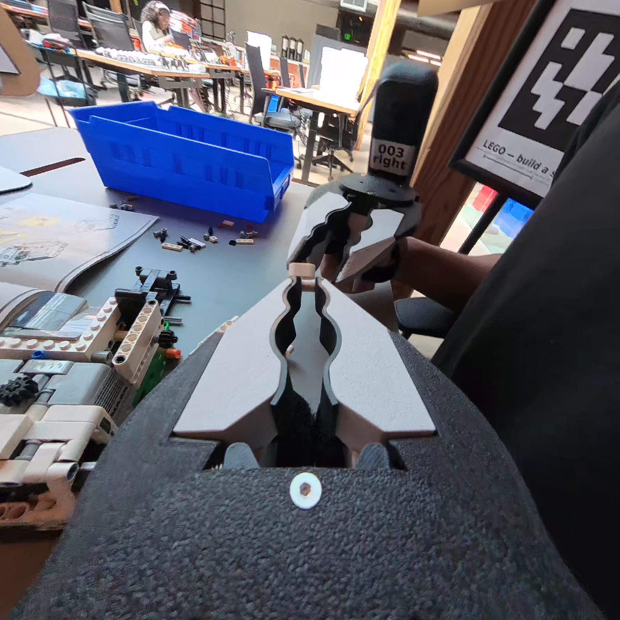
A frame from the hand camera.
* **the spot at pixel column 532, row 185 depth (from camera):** 18.9 inches.
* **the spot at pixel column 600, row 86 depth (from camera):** 15.2 inches.
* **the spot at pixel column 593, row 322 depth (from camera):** 6.8 inches.
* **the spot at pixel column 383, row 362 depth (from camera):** 3.3 inches.
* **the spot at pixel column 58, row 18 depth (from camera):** 125.1 inches.
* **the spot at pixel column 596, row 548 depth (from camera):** 6.2 inches.
